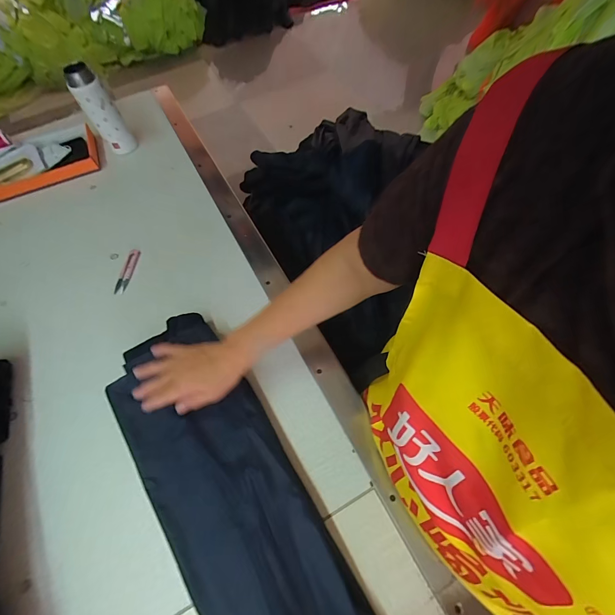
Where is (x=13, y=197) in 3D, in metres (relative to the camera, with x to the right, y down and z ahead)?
(-0.704, -0.264, 0.766)

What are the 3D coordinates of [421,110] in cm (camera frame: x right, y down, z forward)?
(86.5, -149.4, 242.5)

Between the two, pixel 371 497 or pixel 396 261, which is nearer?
pixel 396 261

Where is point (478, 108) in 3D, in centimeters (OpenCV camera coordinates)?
(10.5, -12.2, 19.7)

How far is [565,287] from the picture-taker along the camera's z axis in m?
0.166

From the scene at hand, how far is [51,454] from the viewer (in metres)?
0.495

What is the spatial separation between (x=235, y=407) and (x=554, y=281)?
0.410 m

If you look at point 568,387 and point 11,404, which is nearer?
point 568,387

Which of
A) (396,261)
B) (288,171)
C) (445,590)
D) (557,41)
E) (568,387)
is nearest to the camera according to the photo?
(568,387)

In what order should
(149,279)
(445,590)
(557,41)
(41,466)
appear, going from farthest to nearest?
(557,41), (149,279), (41,466), (445,590)

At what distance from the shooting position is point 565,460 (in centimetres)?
17.2

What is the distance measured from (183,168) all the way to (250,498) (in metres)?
0.695

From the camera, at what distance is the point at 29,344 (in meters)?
0.577

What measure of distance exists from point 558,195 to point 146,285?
0.660 metres

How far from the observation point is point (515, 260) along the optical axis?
186 mm

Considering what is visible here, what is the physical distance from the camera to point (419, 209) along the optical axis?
252 millimetres

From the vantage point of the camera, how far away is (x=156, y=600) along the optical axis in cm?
40.1

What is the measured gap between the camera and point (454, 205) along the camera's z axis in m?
0.208

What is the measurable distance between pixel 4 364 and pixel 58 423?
5.79 inches

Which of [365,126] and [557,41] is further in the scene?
[557,41]

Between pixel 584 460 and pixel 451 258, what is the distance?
0.132m

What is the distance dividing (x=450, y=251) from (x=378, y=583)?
413mm

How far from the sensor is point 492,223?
0.634 ft
